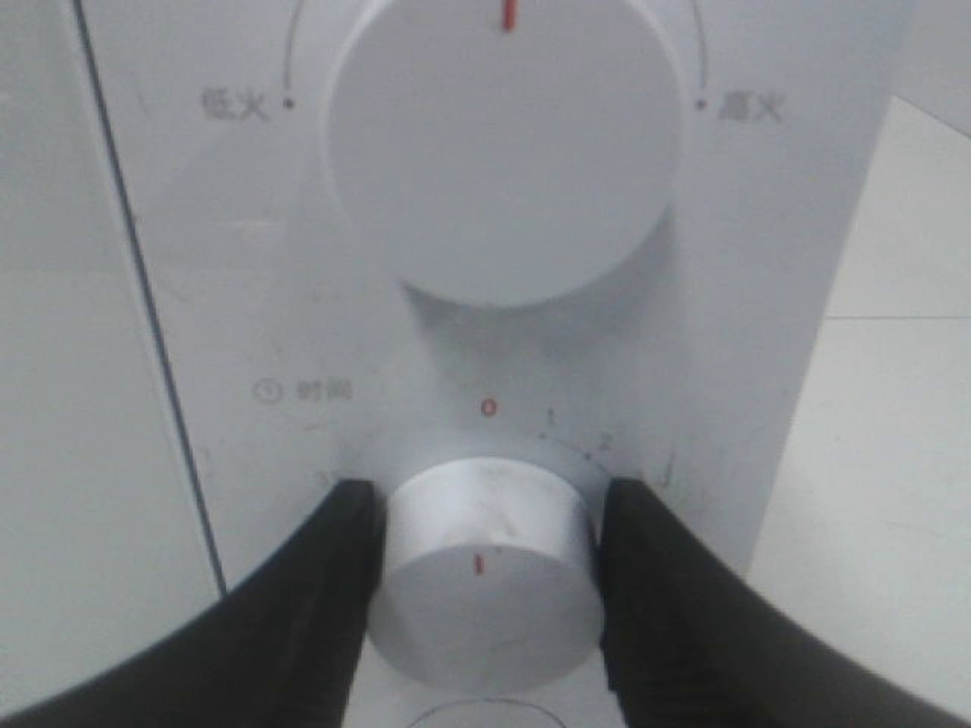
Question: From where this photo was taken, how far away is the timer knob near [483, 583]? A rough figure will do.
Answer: 109 mm

